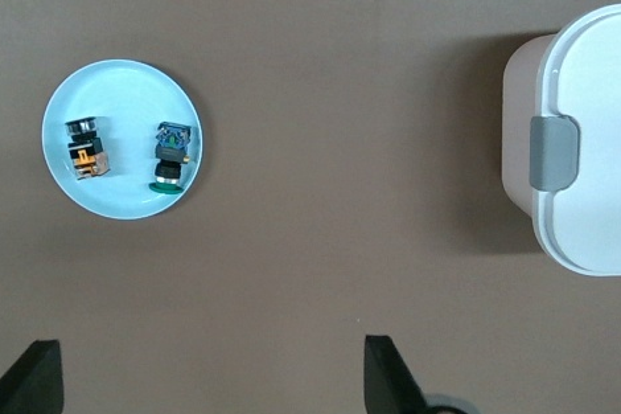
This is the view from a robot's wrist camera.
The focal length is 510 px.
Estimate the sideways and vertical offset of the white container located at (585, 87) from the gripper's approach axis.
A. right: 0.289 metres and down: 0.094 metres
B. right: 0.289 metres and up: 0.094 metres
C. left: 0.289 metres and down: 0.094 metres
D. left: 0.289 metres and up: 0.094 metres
B
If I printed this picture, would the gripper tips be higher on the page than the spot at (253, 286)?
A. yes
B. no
B
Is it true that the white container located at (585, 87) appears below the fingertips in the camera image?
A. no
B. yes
A
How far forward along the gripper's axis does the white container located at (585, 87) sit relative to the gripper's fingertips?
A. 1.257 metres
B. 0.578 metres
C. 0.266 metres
C
